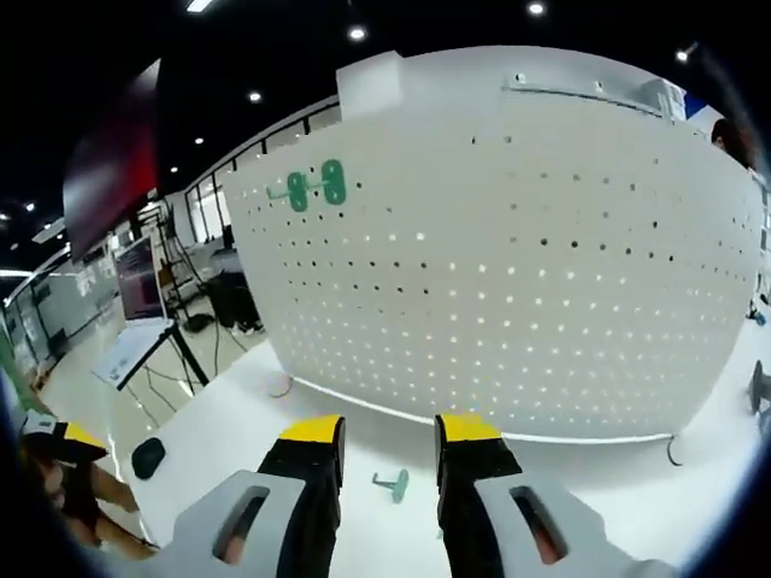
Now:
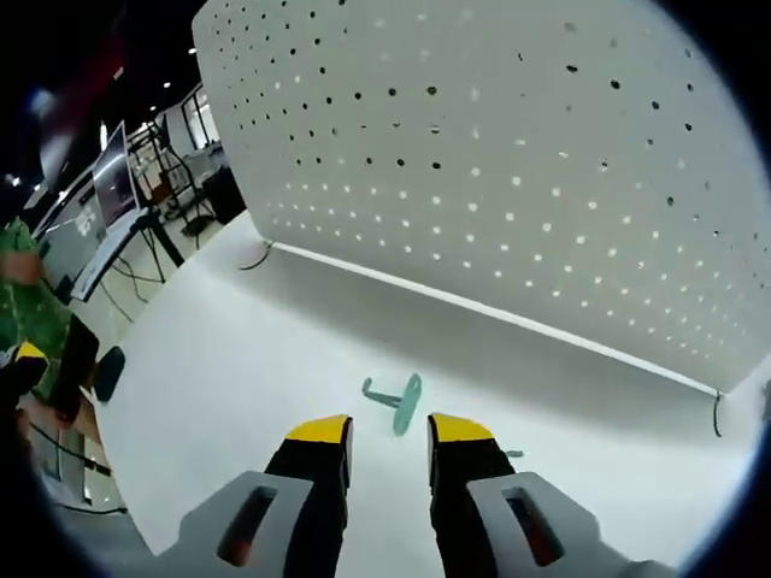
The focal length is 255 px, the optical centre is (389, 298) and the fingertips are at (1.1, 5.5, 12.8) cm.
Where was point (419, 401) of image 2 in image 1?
[409, 484]
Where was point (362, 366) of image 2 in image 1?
[371, 466]
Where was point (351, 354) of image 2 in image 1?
[362, 458]
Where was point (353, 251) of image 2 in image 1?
[364, 388]
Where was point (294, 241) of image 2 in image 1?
[313, 377]
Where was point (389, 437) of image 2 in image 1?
[387, 505]
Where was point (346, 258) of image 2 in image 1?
[357, 395]
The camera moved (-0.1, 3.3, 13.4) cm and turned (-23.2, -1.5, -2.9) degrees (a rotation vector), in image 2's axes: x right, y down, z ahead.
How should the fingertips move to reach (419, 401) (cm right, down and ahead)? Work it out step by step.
Same point in image 1: (409, 484)
Lens distortion: too large to triangulate
Depth by eye ≈ 17.6 cm
Right of the camera ≈ 2.2 cm
Down from the camera ≈ 7.6 cm
From the fingertips = (right, down, depth) - fingertips = (2.2, 7.6, 17.6) - (1.1, 5.5, 12.8) = (1.1, 2.1, 4.8) cm
If I closed now, would that point be between the fingertips? no
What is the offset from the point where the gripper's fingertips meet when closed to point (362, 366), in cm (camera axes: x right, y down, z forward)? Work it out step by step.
Same point in image 1: (371, 466)
Lens distortion: too large to triangulate
Depth by eye ≈ 20.1 cm
Right of the camera ≈ -2.2 cm
Down from the camera ≈ 5.6 cm
From the fingertips = (right, down, depth) - fingertips = (-2.2, 5.6, 20.1) - (1.1, 5.5, 12.8) = (-3.3, 0.1, 7.3) cm
If I closed now, would that point be between the fingertips? no
